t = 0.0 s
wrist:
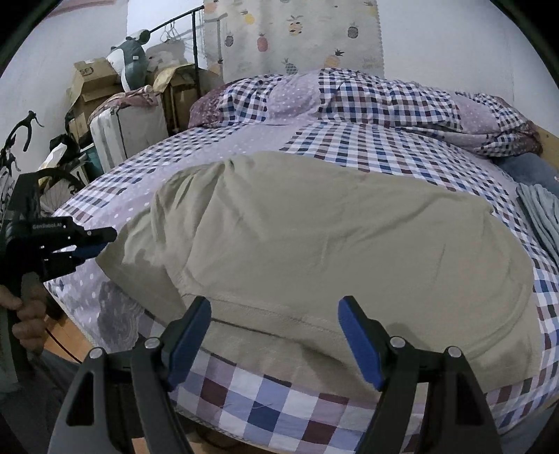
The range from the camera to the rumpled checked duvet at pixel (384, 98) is 64.0 cm.
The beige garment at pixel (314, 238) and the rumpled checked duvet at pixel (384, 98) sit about 82.0 cm from each other.
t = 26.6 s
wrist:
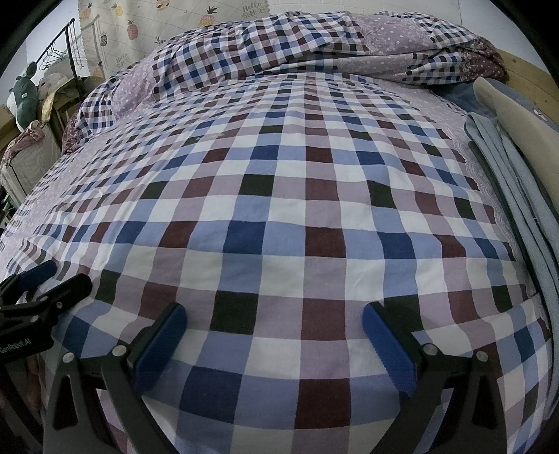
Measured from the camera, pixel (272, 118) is 23.9 cm away.
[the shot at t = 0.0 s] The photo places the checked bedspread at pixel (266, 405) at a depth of 14.1 cm.
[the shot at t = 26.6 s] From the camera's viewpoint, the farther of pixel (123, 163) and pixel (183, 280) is pixel (123, 163).
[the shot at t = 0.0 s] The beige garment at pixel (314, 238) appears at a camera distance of 21.0 cm.
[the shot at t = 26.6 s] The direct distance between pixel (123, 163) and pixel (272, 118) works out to 23.5 cm.
